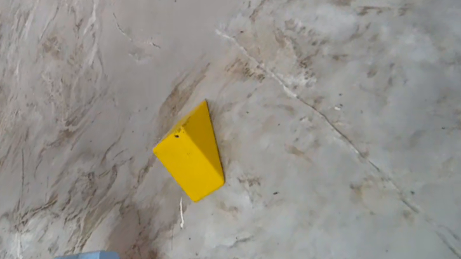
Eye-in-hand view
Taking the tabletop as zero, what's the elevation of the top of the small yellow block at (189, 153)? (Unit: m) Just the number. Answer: 0.027
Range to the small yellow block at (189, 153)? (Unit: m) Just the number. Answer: 0.257
